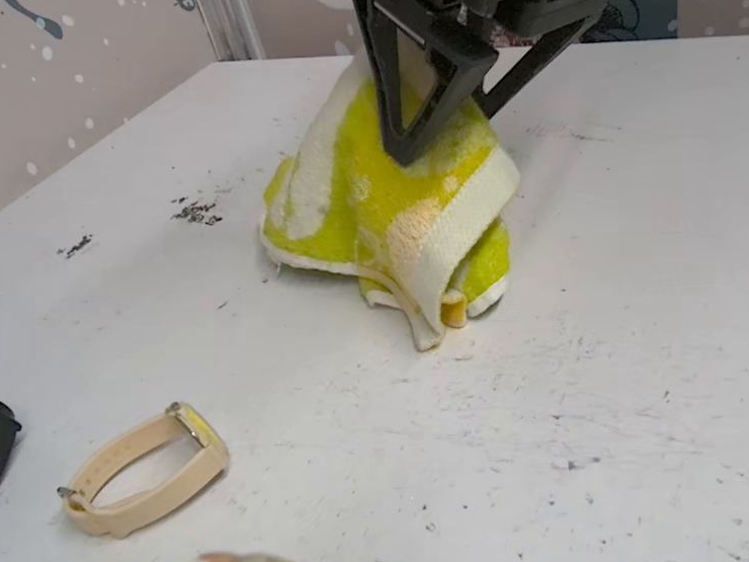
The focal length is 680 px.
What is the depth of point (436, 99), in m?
0.286
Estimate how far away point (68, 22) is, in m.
0.669
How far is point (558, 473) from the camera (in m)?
0.271
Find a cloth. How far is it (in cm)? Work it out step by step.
Position in the image: (400, 228)
Edges: (304, 138), (508, 264)
Size in pixels = sqrt((508 - 304)^2 + (264 - 138)^2) = 240 px
True size ≈ 12.4 cm
Depth = focal length * true size / size in pixels = 680 * 12.4 / 240 = 35.1 cm
